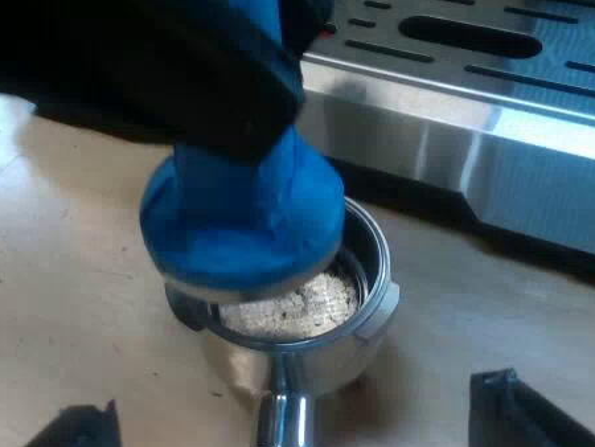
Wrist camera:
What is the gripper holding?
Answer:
A blue tamper
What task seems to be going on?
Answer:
Tamping a portafilter basket
How far is the slotted drip tray located at (509, 78) beyond the metal holder located at (298, 318) as seen from the camera?
Answer:
3 inches
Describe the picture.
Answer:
A black gripper holds a blue tool with a flat round base over a metal portafilter on a light tabletop, beside a stainless steel machine with a slotted tray.
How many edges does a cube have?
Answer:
Twelve
